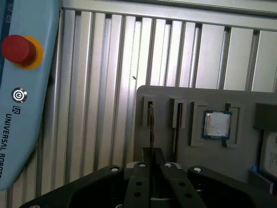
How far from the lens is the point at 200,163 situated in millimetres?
231

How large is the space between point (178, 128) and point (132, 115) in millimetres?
64

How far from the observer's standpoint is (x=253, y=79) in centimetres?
23.1

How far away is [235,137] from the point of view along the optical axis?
0.221 meters

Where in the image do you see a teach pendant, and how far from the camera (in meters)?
[26, 130], 0.200 meters

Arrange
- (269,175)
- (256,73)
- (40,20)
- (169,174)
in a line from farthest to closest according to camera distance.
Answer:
(256,73) → (269,175) → (40,20) → (169,174)

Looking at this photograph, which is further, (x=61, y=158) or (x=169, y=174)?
(x=61, y=158)

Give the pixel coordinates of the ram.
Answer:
(151,130)

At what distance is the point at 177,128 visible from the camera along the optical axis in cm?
20.7

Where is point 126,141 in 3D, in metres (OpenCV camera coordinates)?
(-0.017, 0.048, 0.236)

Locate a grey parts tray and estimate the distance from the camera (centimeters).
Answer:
(246, 97), 22.6 centimeters

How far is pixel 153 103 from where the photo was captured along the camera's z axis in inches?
8.17

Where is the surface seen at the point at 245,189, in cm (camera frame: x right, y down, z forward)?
(5.5, 4.3, 8.8)

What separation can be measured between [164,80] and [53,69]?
0.148 meters

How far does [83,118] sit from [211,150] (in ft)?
0.587

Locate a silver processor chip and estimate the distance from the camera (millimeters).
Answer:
(217,125), 216 millimeters

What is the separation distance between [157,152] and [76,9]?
0.206m

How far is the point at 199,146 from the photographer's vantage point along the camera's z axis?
229 mm

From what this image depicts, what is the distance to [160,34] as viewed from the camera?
22.5cm

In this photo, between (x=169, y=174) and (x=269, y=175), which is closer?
(x=169, y=174)

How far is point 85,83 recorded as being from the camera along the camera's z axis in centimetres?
22.9
